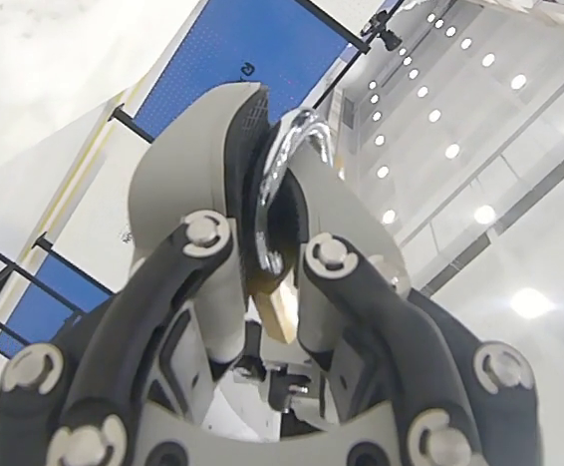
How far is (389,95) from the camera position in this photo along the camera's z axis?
12028 mm

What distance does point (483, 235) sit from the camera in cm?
1023.4

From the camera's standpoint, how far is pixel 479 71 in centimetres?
1087.8

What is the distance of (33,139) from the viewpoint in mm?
440

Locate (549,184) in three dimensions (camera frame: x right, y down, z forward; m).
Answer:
(5.423, -0.959, 9.579)

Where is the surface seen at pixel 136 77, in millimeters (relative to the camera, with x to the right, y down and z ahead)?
(-200, -210, 623)

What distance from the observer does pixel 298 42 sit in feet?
10.436

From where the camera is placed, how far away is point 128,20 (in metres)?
0.399

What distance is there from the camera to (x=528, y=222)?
9748mm

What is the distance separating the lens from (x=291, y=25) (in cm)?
312.3

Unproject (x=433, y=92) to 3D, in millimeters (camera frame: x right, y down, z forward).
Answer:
(3799, -3450, 11464)

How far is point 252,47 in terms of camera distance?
3258 mm

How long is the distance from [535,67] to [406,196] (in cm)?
406.1

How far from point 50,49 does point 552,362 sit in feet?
32.533
